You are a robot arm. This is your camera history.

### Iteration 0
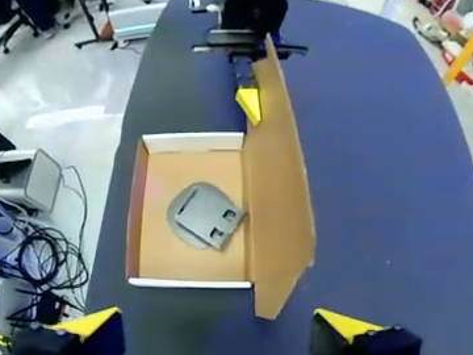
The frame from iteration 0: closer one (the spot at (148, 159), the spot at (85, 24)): the spot at (148, 159)
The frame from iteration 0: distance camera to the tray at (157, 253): 13 in

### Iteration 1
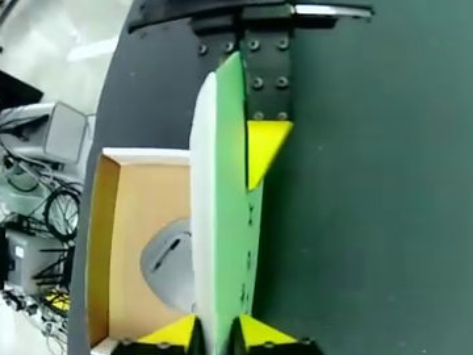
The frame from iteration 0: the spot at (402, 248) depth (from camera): 14 in
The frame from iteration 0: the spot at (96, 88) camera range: 57 in
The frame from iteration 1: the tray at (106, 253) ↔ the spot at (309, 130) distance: 9 in
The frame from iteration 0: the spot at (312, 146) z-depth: 16 in
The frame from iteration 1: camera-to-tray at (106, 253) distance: 10 in
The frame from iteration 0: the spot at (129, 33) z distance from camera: 59 in
